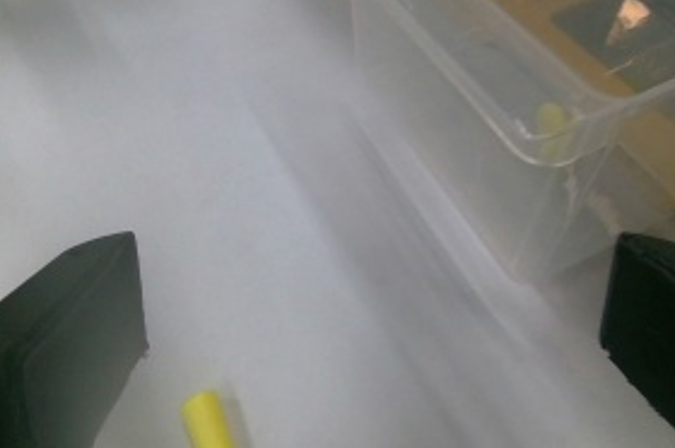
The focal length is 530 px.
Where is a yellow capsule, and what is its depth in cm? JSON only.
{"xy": [203, 413], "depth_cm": 16.3}
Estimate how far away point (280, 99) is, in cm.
24.7
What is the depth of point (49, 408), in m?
0.065
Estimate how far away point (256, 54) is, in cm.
26.7
